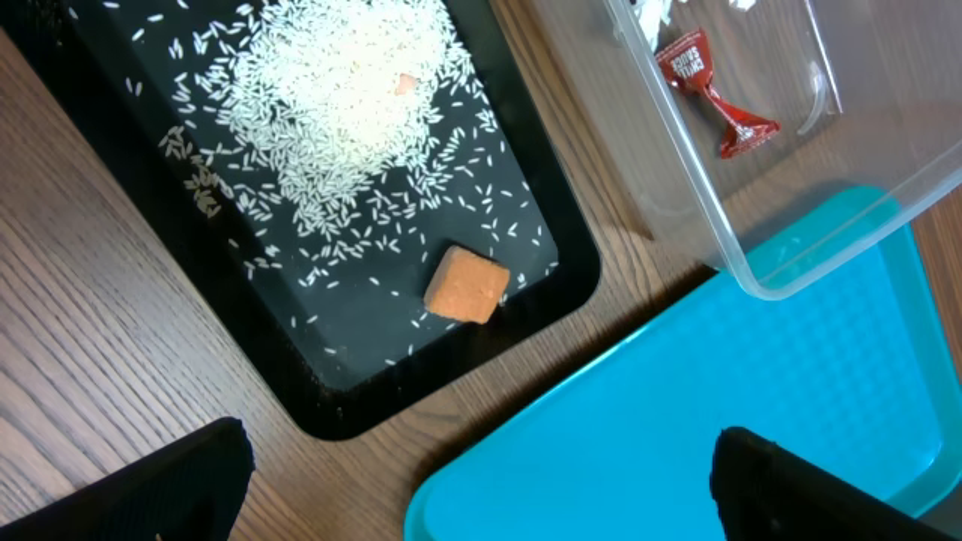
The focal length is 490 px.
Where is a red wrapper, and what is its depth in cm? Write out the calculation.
Location: (686, 62)
Edges: (679, 40), (754, 146)
Apparent span = sqrt((754 - 679)^2 + (146 - 40)^2) = 130 px
Actual span: about 7.9 cm
Depth = focal length * actual span / apparent span = 490 * 7.9 / 130 = 29.8 cm
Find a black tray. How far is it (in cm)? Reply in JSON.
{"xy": [349, 365], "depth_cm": 29.2}
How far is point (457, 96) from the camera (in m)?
0.271
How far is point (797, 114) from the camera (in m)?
0.323
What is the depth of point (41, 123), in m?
0.235
